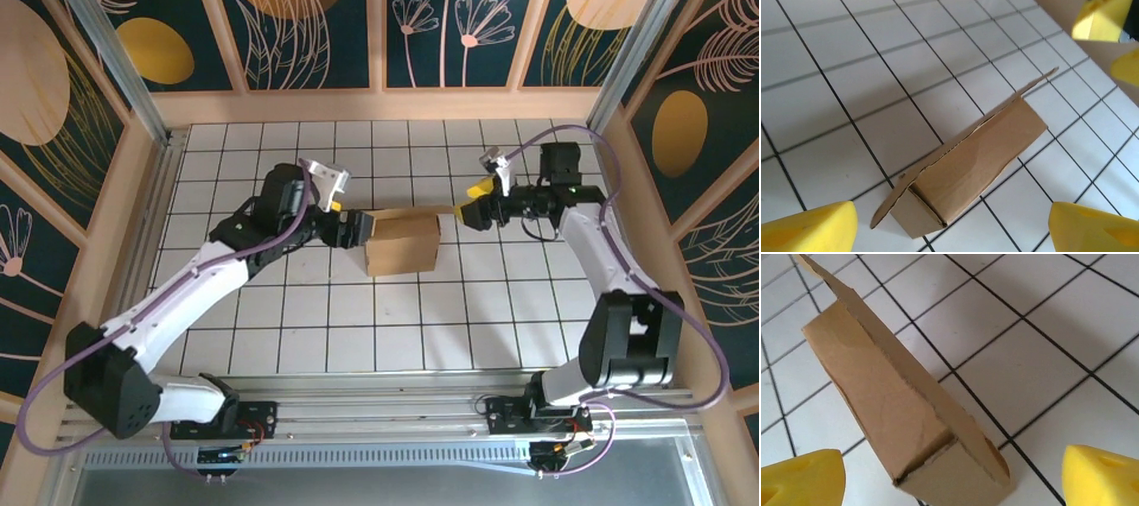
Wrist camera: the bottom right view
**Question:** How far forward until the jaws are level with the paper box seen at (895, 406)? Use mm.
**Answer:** ~80 millimeters

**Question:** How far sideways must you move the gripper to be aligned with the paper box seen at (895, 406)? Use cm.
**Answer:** 2.9 centimeters left

